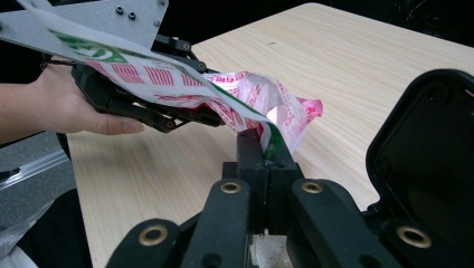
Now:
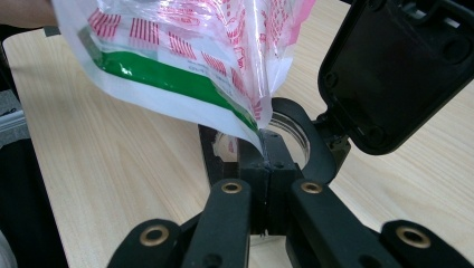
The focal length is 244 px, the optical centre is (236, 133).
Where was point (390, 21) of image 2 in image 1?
[462, 123]
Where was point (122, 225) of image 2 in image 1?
out of view
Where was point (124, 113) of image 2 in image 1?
[162, 172]
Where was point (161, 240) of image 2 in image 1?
on the gripper
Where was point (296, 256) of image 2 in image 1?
on the gripper
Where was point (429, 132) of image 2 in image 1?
out of view
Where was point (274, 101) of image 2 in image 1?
hidden
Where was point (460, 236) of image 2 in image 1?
out of view
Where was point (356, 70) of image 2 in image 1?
[415, 165]
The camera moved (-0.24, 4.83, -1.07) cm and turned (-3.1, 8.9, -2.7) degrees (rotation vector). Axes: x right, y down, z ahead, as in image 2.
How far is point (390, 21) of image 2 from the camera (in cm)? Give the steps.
Match in image 1: (462, 123)
Lens distortion: small
Corrected for the turn = (462, 123) rotated by (3.1, -8.9, 2.7) degrees = (401, 120)
Shift in y = 120 − 21 = 99 px
Pixels from centre = 120 − 133 = -13 px
Depth = (focal length × move down − pixels from centre × move ahead) ÷ shift = (244 × 4.83 − (-13) × (-1.07)) ÷ 99 = (1178.52 − 13.91) ÷ 99 = 1164.61 ÷ 99 = 11.8 cm
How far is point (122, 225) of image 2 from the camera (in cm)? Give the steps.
Match in image 1: out of view, so can't triangulate
Depth ≈ 19.2 cm
